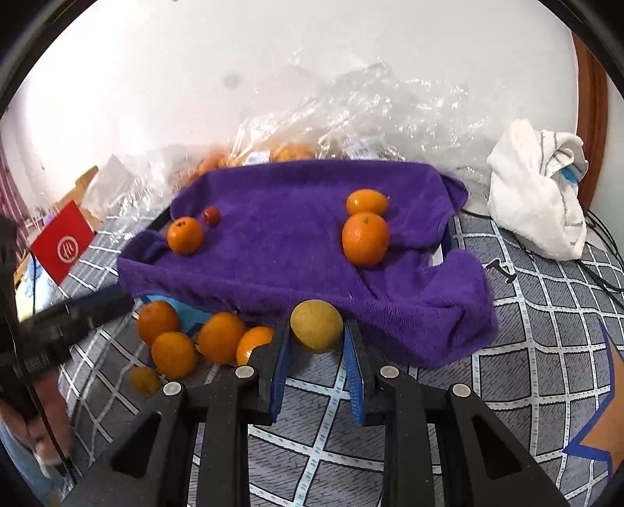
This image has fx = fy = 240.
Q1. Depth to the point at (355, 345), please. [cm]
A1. about 9.2 cm

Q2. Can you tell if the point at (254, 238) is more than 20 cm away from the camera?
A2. yes

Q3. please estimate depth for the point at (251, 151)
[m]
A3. about 0.377 m

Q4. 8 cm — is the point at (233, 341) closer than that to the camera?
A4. no

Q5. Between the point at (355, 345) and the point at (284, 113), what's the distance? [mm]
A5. about 407 mm

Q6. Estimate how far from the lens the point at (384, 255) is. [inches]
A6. about 7.4 in

